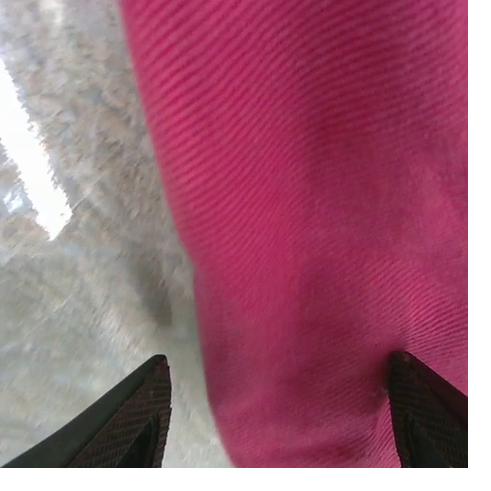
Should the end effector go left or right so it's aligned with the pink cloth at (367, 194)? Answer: right
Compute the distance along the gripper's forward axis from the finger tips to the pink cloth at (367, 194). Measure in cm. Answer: 1.1
